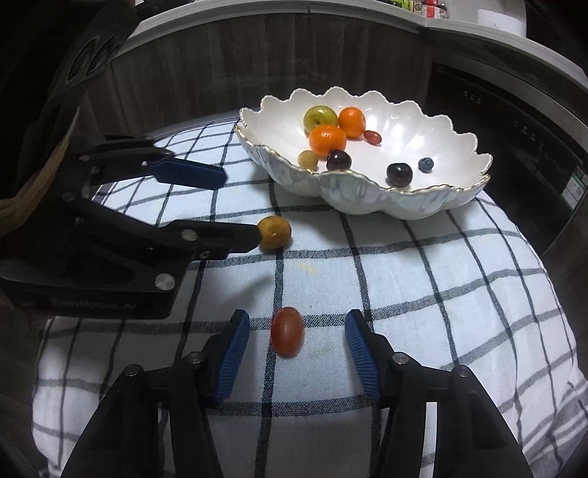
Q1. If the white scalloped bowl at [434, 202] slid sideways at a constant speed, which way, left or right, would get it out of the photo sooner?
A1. right

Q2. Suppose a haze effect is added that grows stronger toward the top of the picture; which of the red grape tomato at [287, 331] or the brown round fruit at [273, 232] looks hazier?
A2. the brown round fruit

